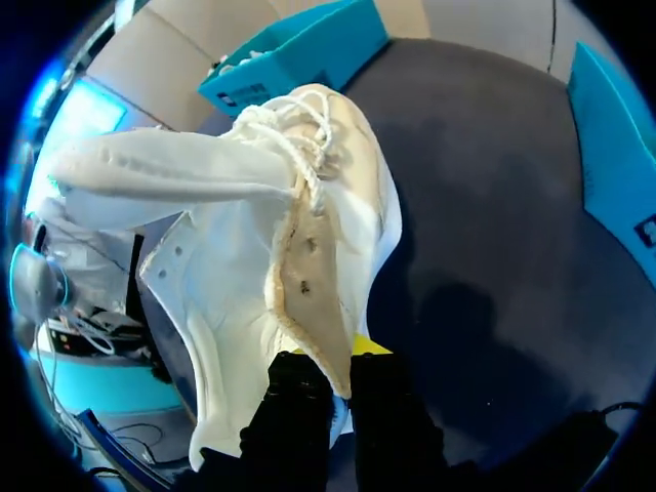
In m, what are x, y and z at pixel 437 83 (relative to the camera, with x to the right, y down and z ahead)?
(0.149, -0.265, 0.237)

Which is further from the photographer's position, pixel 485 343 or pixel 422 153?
pixel 422 153

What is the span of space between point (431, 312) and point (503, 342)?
83 millimetres

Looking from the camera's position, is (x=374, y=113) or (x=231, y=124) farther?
(x=231, y=124)

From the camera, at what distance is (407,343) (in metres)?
0.18

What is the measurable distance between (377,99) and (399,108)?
0.141 feet

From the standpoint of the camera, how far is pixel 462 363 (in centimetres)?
16.0

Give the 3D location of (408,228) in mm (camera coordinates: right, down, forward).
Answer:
(67, -24, 211)

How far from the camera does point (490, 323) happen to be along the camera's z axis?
0.16 m

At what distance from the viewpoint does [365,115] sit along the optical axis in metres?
0.27

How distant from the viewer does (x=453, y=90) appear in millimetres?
224

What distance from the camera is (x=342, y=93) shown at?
0.990 ft

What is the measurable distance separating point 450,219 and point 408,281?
75mm

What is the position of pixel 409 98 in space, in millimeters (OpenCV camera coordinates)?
(99, -225, 248)

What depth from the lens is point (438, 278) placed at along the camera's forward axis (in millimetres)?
189

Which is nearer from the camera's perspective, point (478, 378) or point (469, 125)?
point (478, 378)

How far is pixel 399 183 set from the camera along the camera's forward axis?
225 mm

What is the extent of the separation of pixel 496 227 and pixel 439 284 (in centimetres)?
8.5

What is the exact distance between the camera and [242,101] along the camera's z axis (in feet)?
1.13

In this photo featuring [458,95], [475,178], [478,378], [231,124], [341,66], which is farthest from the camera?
[231,124]

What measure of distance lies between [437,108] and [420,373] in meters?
0.32

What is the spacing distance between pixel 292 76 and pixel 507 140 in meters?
0.30

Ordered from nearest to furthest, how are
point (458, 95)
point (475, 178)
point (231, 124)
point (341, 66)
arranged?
point (475, 178), point (458, 95), point (341, 66), point (231, 124)
